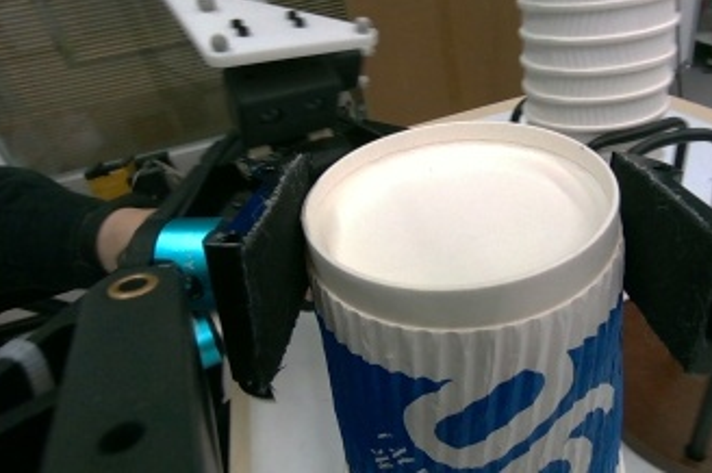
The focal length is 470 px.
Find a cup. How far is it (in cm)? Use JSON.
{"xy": [467, 311], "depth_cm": 7.4}
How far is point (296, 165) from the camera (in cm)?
10.0
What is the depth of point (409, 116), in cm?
198.6
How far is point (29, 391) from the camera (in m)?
0.067
